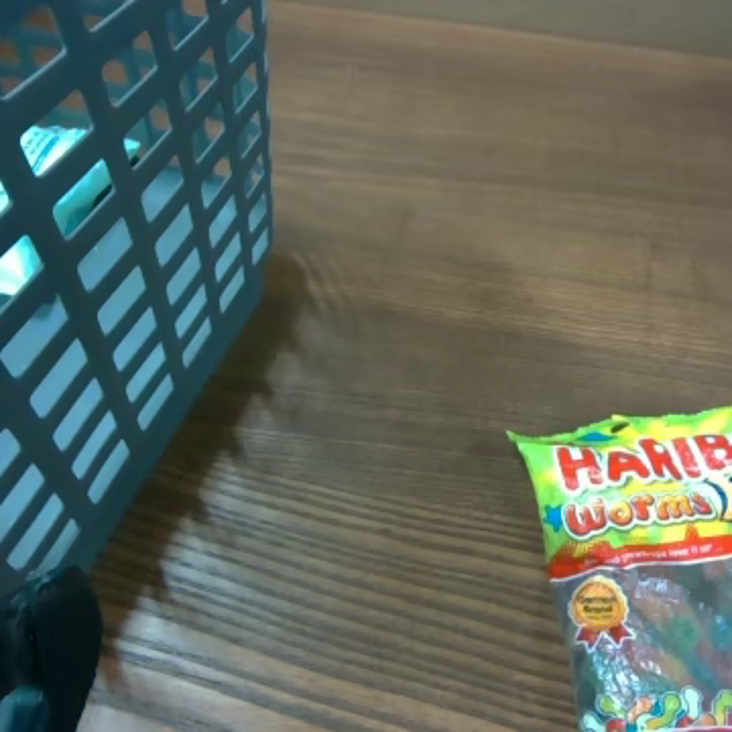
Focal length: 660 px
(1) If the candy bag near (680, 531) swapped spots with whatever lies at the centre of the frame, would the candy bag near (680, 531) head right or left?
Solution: left
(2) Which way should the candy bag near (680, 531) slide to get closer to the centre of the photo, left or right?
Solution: left
